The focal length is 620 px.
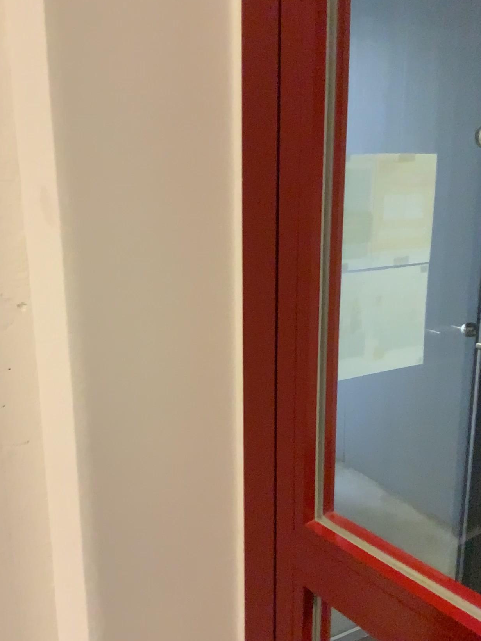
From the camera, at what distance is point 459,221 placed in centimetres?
139

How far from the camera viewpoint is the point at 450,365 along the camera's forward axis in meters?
1.43

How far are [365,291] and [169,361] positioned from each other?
101cm

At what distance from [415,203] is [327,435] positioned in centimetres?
108

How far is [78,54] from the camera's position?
0.67 meters

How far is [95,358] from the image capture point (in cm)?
75

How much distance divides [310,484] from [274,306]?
0.80 feet

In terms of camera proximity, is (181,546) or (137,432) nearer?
(137,432)

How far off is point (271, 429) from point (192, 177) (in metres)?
0.35

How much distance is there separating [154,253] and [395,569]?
1.55ft

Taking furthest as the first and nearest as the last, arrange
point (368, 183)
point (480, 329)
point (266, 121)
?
point (368, 183)
point (480, 329)
point (266, 121)

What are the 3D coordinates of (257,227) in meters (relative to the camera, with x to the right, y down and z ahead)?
(0.02, -0.12, 0.82)

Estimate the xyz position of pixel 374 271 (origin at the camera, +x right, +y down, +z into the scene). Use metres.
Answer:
(0.37, -0.14, 1.71)

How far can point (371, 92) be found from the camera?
2.94 m

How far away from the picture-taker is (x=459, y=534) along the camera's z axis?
2.08m

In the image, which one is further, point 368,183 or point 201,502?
point 368,183

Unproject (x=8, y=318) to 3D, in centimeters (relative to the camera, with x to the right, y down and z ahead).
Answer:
(-29, 0, 77)

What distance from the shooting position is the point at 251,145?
802mm

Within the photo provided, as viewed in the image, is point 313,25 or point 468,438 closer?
point 313,25

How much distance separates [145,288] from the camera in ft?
2.55

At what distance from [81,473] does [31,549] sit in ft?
0.57

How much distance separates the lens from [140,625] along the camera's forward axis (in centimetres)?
87

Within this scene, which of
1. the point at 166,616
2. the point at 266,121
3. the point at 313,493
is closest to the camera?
the point at 266,121
